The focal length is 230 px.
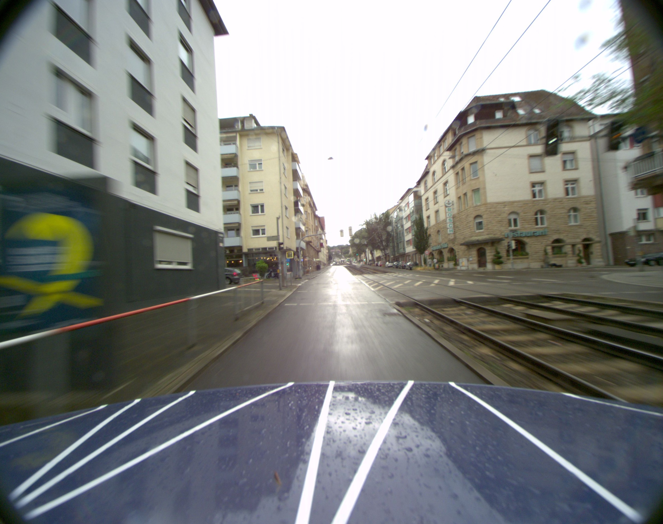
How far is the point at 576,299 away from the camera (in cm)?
699

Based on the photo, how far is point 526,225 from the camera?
2706 centimetres

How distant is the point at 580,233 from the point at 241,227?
131ft

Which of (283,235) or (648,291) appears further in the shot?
(283,235)

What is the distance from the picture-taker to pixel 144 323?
3133 mm

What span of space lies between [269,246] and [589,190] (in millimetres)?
38005

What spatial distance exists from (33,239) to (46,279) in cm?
48

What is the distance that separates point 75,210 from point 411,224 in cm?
5521

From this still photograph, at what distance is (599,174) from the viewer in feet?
95.0

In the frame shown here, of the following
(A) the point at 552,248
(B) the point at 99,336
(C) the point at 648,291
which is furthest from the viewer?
(A) the point at 552,248

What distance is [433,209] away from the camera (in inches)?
1569

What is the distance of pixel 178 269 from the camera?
9528 millimetres

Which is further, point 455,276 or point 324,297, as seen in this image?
point 455,276

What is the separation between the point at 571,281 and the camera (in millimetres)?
10106

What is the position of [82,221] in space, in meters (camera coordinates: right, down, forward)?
(-2.80, -0.48, 2.60)

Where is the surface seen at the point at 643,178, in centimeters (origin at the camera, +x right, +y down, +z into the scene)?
(1654, -457, 1240)

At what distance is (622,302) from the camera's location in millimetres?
5942

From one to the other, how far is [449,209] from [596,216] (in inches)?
604

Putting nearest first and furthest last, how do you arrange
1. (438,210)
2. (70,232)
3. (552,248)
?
(70,232)
(552,248)
(438,210)

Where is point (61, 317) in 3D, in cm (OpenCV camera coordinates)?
(-307, 60, 264)

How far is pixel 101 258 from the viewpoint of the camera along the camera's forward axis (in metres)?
2.77

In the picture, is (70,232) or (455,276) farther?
(455,276)

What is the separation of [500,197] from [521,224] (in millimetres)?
3921
